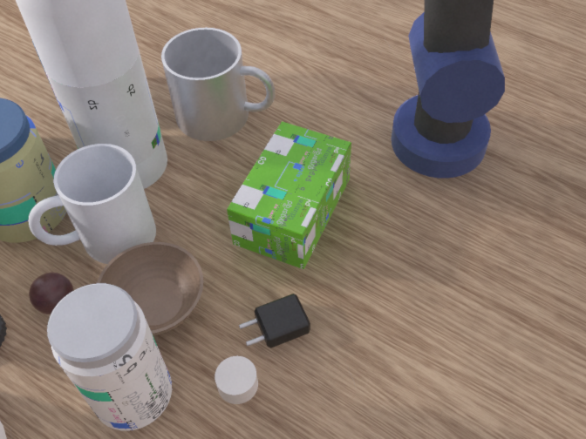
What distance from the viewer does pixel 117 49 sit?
2.005 ft

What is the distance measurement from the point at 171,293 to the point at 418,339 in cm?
24.1

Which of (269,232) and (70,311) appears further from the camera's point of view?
(269,232)

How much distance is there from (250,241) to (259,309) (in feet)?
0.262

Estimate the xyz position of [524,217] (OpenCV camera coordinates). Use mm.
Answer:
(246, -2, 714)

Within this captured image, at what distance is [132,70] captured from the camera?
0.641 metres

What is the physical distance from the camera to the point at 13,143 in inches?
24.50

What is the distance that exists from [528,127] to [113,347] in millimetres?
544

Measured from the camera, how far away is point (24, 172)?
0.645 meters

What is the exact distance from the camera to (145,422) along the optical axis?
0.582 m

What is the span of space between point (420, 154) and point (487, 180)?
84 millimetres

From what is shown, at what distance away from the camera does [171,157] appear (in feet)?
2.555

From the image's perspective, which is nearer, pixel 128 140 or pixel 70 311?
pixel 70 311

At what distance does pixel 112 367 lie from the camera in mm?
496

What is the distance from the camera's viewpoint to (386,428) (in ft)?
1.919

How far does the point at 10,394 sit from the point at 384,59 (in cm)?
57.6

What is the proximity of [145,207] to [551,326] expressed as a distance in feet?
1.338

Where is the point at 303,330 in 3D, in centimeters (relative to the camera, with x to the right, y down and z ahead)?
(1.0, 10.3, 62.9)

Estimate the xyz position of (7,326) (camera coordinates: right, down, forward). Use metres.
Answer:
(-0.271, 0.102, 0.656)

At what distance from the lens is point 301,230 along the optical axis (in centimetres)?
63.7
